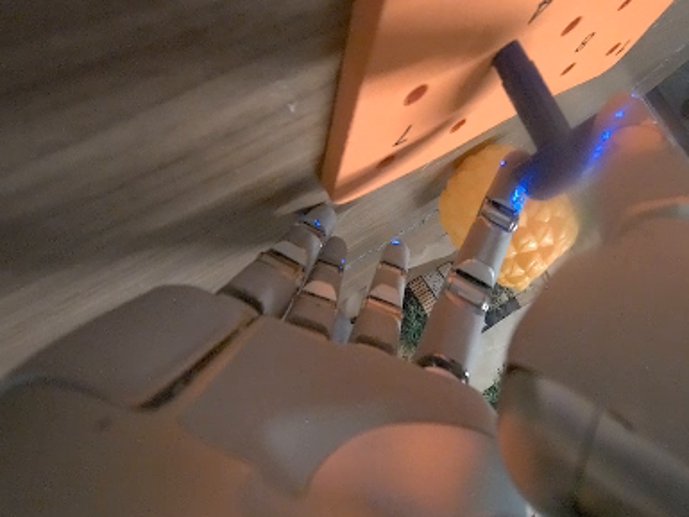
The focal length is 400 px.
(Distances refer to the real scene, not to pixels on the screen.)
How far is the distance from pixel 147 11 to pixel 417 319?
0.646 metres

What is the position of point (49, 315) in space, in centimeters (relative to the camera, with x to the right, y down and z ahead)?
(-9.4, 1.7, 14.7)

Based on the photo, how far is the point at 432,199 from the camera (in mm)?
352

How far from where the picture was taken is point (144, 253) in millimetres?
145

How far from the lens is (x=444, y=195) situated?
0.977 feet

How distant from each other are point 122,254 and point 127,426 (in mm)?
90

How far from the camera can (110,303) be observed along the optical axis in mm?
164

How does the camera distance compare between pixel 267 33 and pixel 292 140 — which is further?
pixel 292 140

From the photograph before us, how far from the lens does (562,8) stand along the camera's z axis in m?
0.125

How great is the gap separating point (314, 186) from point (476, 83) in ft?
0.248

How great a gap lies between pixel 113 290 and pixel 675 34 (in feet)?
1.605

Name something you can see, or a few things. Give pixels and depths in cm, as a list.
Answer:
- blue peg [534, 102]: 11.9 cm
- board [503, 2]: 10.5 cm

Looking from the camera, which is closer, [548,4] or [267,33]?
[267,33]

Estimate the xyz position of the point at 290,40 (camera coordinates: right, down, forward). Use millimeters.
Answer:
(-12, -47, 94)

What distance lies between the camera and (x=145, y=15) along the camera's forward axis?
0.238 feet

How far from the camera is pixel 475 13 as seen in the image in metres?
0.103

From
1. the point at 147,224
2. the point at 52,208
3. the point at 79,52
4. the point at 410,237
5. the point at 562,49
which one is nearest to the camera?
the point at 79,52

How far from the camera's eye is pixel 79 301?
0.150m
